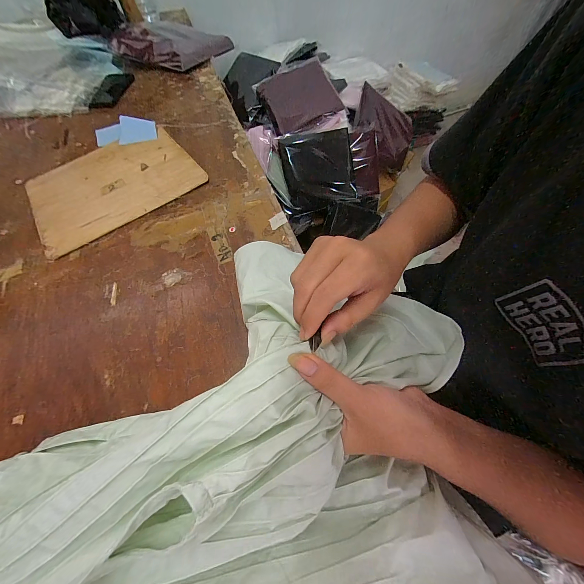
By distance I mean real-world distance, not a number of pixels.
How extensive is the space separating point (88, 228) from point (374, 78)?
143.4 cm

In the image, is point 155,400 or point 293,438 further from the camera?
point 155,400

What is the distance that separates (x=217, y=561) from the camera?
7.09 inches

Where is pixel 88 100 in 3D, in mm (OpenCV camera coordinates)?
(-513, -482, 629)

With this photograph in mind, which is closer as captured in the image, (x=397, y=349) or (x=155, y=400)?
(x=397, y=349)

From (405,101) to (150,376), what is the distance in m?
1.664

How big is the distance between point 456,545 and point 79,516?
0.263 meters

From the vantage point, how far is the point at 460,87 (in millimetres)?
1394

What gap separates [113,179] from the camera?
47.3 centimetres

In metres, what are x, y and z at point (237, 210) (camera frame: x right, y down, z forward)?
(-0.091, -0.135, 0.418)

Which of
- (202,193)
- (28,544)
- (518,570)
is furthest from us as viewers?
(202,193)

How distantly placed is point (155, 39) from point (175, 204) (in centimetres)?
63.7

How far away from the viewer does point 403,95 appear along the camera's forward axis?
1.285 m

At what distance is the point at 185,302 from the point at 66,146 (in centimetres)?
52.2

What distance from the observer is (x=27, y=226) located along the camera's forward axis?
0.432 m

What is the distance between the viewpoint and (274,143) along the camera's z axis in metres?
0.962

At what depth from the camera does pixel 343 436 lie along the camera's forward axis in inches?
7.35

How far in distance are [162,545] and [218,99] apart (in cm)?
76.3

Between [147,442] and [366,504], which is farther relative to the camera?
[366,504]

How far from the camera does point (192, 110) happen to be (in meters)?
0.582

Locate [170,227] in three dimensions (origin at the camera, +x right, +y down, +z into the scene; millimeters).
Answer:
(-199, -105, 409)

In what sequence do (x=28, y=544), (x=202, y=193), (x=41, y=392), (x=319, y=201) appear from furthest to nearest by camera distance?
(x=319, y=201) → (x=202, y=193) → (x=41, y=392) → (x=28, y=544)

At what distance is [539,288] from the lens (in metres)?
0.216
